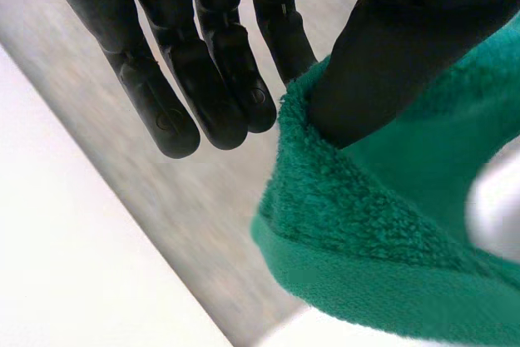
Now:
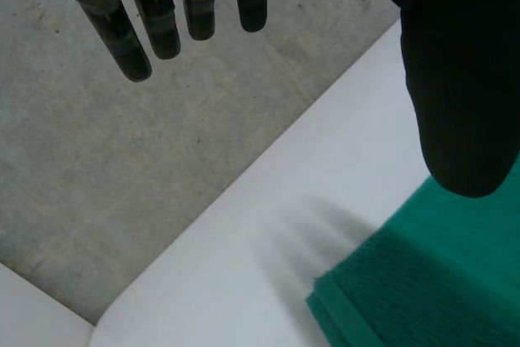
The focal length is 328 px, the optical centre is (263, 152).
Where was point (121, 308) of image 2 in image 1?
out of view
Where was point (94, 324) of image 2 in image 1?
out of view
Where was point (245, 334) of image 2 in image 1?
out of view
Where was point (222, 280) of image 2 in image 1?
out of view
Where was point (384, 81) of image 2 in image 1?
out of view
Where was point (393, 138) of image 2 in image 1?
out of view
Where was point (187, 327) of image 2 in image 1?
out of view
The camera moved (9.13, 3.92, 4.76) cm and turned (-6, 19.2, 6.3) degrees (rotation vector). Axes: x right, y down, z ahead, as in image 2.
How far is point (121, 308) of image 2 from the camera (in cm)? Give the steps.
Match in image 1: out of view, so can't triangulate
Depth by eye ~ 52.4 cm
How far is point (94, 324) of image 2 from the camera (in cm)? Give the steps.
Match in image 1: out of view, so can't triangulate
Depth by eye ~ 56.3 cm
